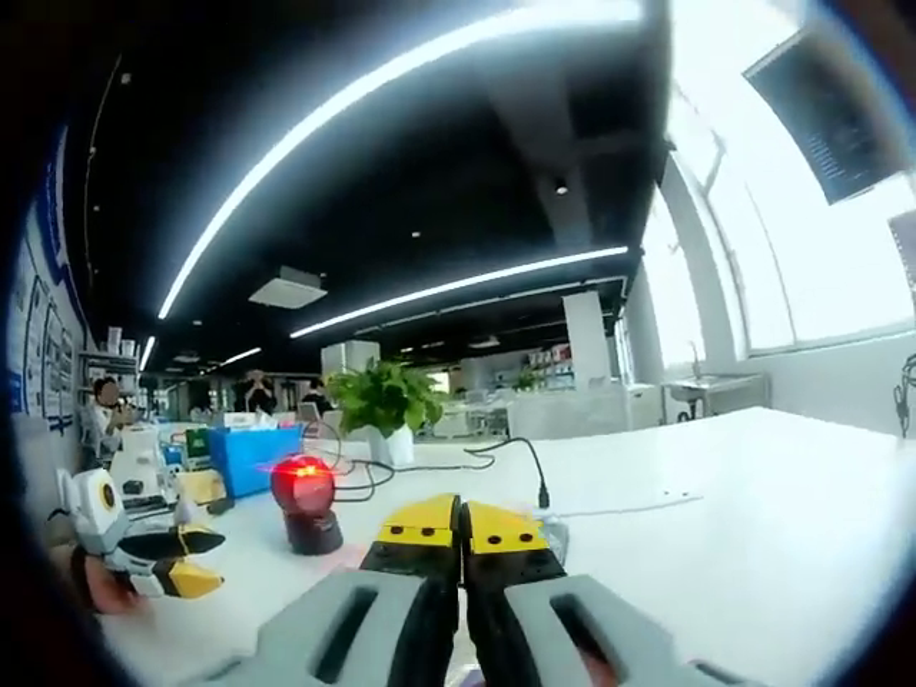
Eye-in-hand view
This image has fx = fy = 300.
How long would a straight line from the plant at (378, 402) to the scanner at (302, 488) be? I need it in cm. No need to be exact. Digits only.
50
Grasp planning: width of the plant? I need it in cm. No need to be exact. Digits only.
22
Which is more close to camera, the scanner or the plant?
scanner
